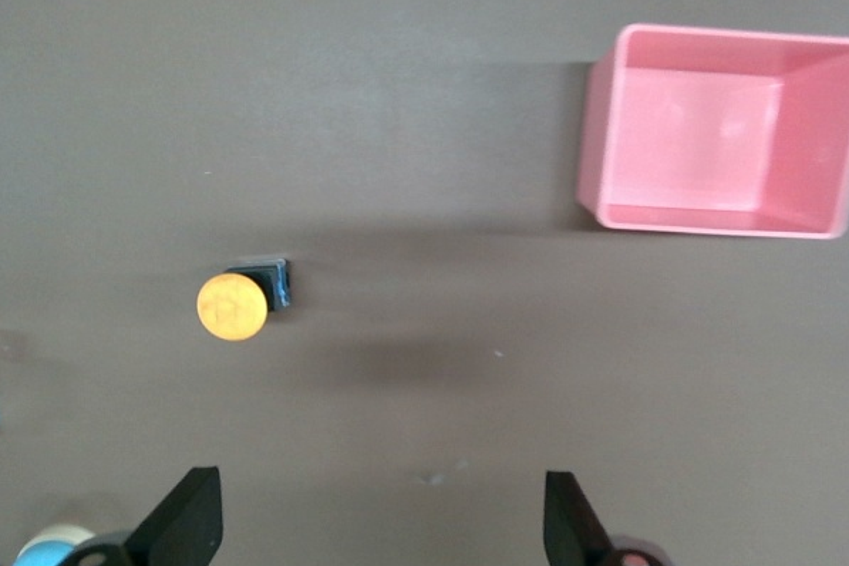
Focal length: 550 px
| fingertips to the yellow button at pixel 232,307 | 18.1 cm |
| the pink box at pixel 723,132 left/right from fingers | right 21.7 cm |
| depth to the pink box at pixel 723,132 | 37.3 cm |
